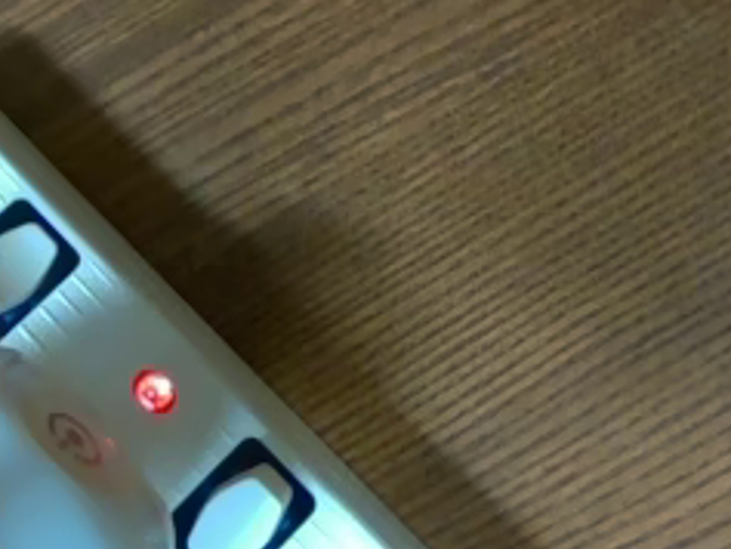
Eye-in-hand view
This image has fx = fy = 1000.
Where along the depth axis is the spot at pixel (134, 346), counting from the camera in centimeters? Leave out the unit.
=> 15.7
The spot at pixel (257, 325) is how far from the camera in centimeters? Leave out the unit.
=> 17.7
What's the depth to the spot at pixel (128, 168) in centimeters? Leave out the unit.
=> 17.7
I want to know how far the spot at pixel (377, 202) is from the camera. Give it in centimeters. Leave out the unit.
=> 17.3
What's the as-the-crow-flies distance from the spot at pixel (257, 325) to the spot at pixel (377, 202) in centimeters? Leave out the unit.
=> 3.0
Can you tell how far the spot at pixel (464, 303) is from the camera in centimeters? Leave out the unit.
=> 17.3
